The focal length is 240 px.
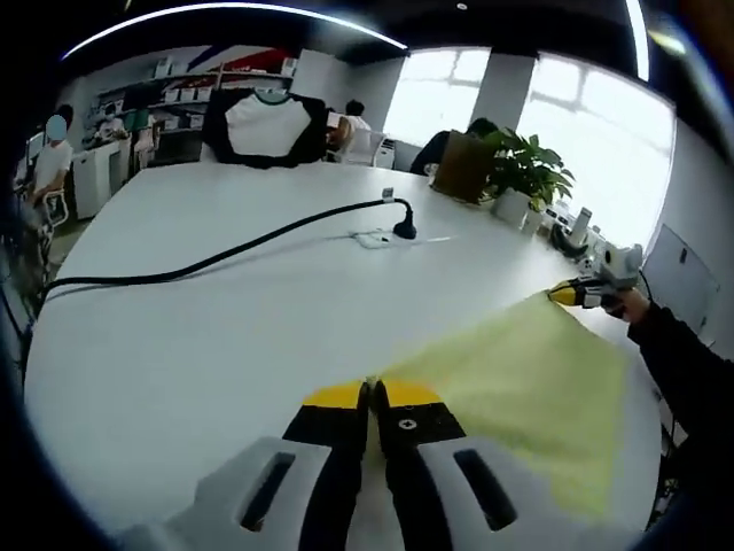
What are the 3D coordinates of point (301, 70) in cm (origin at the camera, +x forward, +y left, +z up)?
(328.2, 144.8, 391.1)

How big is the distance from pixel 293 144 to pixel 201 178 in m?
0.426

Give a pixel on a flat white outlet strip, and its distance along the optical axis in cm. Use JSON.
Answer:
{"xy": [373, 238], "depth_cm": 34.0}

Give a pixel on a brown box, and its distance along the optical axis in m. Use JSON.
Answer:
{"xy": [463, 165], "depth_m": 0.798}

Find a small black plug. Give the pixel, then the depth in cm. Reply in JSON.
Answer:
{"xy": [403, 230], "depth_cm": 36.8}

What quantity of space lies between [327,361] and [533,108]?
297.5 cm

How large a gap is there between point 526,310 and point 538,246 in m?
0.508

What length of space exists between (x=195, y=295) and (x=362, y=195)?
0.429 m

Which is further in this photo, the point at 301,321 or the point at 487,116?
the point at 487,116

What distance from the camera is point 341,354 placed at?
0.542 ft

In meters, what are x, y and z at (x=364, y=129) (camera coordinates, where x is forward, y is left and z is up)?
(2.249, 0.123, 1.527)

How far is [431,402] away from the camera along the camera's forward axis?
0.278 ft

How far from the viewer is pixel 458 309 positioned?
24.9 cm

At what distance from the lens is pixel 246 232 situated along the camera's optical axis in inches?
10.61

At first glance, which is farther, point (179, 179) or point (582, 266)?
point (582, 266)

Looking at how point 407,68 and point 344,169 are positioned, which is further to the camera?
point 407,68

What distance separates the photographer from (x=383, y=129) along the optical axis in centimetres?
371.9

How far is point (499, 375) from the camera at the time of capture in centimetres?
16.9

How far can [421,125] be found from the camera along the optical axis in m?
3.089

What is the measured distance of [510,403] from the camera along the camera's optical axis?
0.141m
